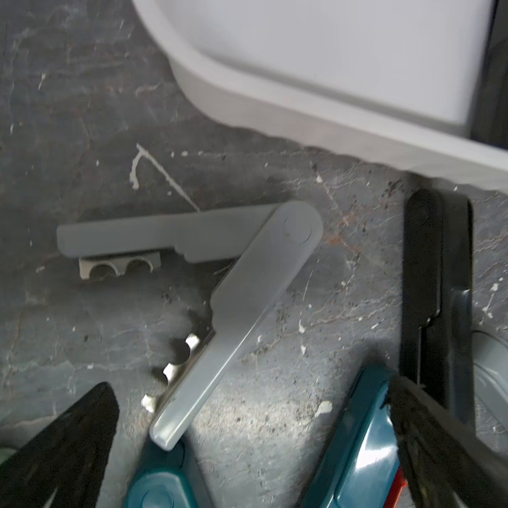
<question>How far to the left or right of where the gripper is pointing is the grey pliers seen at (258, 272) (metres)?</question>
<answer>right: 0.002 metres</answer>
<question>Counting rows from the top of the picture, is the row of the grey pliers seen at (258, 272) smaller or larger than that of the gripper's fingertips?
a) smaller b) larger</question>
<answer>a</answer>
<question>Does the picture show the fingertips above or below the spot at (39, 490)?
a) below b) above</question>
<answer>b</answer>
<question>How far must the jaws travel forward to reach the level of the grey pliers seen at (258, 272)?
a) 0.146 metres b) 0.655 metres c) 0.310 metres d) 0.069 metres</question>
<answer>d</answer>
